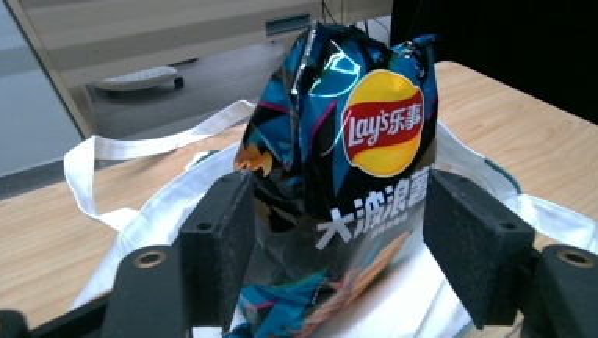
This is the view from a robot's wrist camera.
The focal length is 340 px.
What's the z-distance of point (180, 127) from the camera?
=> 1600 millimeters.
Estimate depth: the chip bag at (342, 182).
=> 168 millimeters.
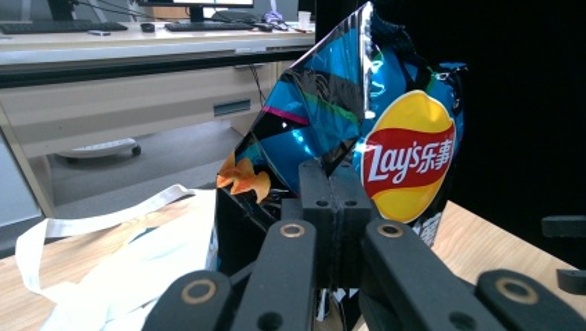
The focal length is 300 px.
What's the z-distance of the tote bag at (130, 266) from the camera?
=> 344 millimeters.
Estimate depth: point (246, 93).
=> 1617 millimeters.
